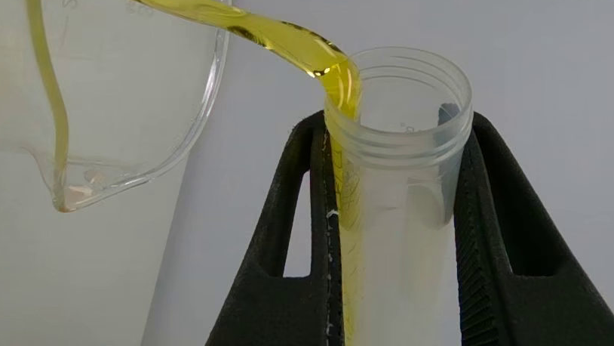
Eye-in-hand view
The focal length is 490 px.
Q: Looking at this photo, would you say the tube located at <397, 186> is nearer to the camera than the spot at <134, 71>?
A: Yep
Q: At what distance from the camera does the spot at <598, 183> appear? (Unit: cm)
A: I'd say 34.8 cm.
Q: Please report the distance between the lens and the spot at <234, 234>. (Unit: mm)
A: It's roughly 380 mm from the lens.
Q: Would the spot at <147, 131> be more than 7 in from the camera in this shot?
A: Yep
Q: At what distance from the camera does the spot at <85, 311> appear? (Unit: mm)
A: Approximately 281 mm.
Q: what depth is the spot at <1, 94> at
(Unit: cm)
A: 20.3 cm from the camera.
